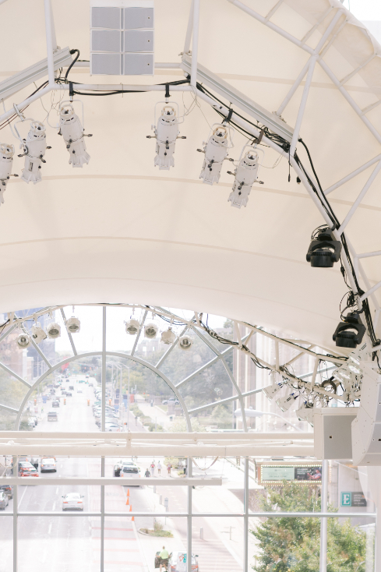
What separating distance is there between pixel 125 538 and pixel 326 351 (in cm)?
513

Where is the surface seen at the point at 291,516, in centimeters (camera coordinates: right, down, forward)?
(175, 399, 1631)

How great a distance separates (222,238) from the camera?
10.6 metres

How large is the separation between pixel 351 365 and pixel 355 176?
14.7ft

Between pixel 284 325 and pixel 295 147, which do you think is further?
pixel 284 325

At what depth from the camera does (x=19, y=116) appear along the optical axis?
771 cm

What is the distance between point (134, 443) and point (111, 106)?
7.35 metres

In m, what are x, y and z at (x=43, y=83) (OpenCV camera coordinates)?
(-1.25, -1.70, 8.21)

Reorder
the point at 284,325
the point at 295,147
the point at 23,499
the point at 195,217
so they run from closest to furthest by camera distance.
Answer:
the point at 295,147, the point at 195,217, the point at 284,325, the point at 23,499

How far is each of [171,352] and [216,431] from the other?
168 cm

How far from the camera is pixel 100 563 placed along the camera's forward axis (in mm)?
15888

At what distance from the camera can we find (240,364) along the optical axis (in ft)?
55.1

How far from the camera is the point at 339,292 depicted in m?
11.0

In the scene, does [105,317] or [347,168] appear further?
[105,317]

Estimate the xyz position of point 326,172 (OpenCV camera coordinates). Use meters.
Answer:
(1.28, -1.06, 9.37)

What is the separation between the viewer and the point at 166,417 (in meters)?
16.7

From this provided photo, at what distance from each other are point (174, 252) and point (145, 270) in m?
0.71

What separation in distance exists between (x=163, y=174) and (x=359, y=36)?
2.69 meters

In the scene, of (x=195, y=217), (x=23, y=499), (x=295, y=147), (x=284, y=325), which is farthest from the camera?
(x=23, y=499)

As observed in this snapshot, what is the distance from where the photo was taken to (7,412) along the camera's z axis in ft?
53.7

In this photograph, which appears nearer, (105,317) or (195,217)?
(195,217)

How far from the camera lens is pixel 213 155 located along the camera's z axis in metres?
7.90

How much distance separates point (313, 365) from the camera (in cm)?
1700
